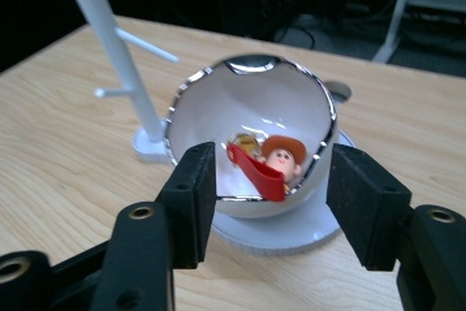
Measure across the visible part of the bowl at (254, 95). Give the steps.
Actual size ≈ 13.2 cm
Edge pixels: (199, 71), (312, 191)
Size in the image = √((312 − 199)² + (191 − 71)²) = 165 px
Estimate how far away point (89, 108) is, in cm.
40.3
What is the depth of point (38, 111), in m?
0.41
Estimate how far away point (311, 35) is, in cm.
178.5
